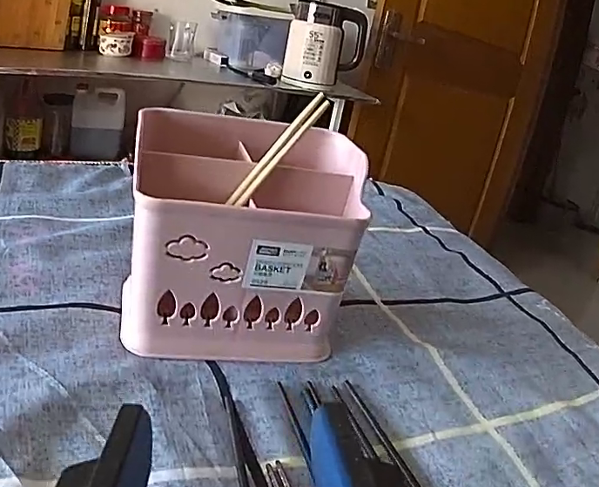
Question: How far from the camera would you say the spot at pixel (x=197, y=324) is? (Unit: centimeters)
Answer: 33.5 centimeters

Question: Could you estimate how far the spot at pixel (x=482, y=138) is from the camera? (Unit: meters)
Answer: 1.833 meters

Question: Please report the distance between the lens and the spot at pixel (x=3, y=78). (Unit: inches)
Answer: 50.1 inches

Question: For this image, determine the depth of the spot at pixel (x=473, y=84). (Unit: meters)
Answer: 1.704 meters

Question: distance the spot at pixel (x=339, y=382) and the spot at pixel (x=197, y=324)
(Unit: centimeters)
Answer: 10.2 centimeters

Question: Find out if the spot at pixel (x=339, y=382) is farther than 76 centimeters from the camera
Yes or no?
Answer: no

